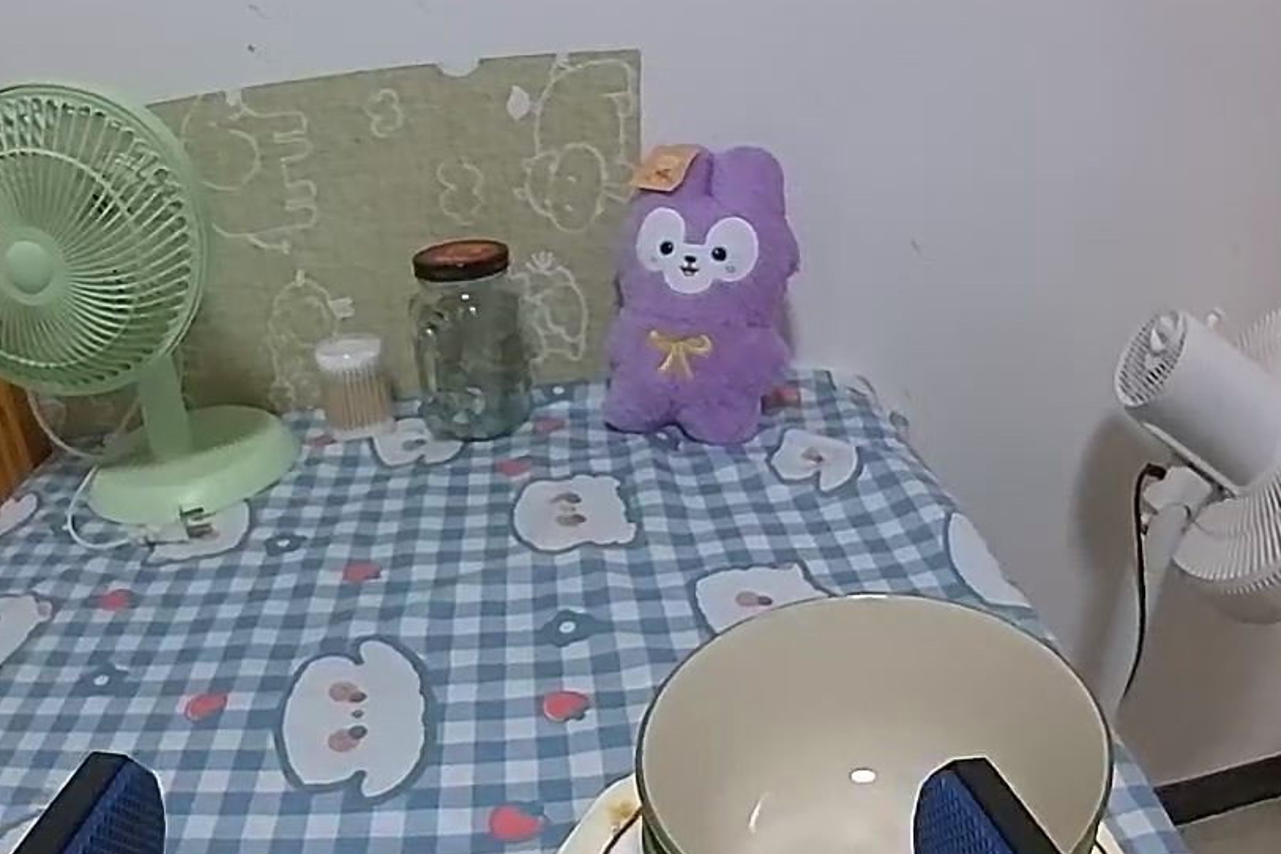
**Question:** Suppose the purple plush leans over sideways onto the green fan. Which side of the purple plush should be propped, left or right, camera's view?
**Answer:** Left

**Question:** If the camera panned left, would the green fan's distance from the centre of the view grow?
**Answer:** No

